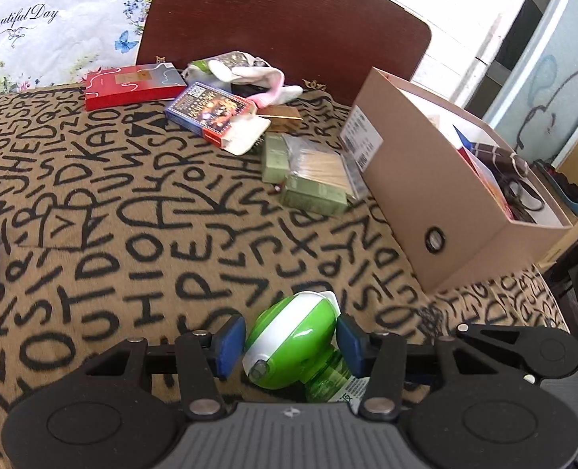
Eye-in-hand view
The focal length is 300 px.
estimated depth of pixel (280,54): 0.431 m
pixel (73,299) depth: 0.155 m
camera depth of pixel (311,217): 0.284 m
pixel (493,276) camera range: 0.310 m
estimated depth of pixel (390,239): 0.302 m
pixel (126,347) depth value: 0.080 m
